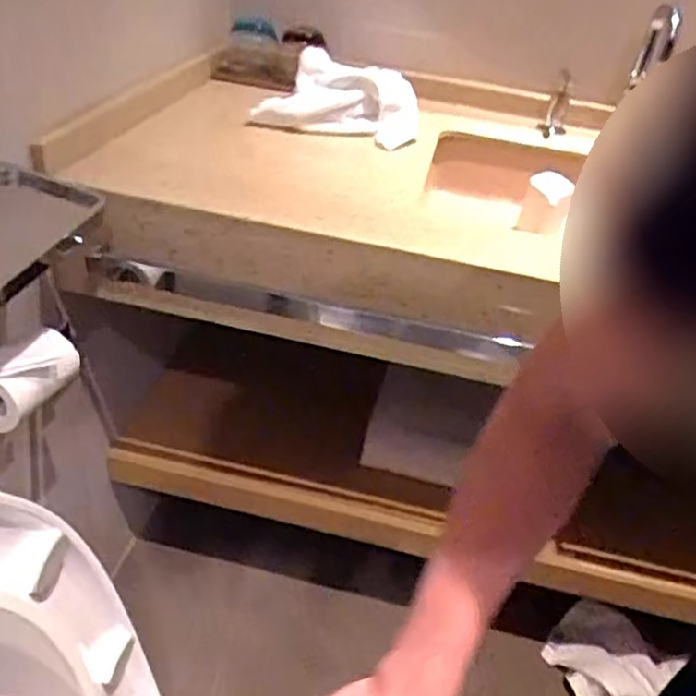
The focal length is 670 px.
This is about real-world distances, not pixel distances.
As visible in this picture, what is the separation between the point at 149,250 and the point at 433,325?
0.345 m

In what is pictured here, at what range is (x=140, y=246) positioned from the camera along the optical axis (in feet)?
2.544

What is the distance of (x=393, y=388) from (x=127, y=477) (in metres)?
0.478

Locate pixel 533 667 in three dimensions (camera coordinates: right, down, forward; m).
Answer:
(0.351, 0.606, 1.262)

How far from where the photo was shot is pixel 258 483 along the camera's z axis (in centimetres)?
109.9

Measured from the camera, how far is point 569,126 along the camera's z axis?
3.709 ft

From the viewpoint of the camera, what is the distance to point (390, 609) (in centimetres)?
126.3

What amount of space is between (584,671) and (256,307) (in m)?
0.935

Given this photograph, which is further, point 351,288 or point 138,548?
point 138,548

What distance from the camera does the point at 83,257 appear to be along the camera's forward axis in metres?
0.784

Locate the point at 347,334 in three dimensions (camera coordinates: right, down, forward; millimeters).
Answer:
(-1, -15, 769)

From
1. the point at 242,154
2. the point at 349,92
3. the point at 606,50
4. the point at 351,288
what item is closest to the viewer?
the point at 351,288

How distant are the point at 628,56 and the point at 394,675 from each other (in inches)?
41.94

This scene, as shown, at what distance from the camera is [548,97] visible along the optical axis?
110.9 cm

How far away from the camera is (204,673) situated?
1.151 metres

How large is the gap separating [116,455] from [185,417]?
0.129 metres

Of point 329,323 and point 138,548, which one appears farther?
point 138,548

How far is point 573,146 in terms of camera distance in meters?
1.132

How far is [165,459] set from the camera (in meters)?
1.107

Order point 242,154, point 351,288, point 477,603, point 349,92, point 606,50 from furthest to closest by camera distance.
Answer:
point 606,50 → point 349,92 → point 242,154 → point 351,288 → point 477,603

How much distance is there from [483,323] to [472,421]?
16.12 inches

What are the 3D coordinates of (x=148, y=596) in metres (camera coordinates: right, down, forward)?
(-0.372, 0.464, 1.241)

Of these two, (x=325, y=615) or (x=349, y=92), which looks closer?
(x=349, y=92)
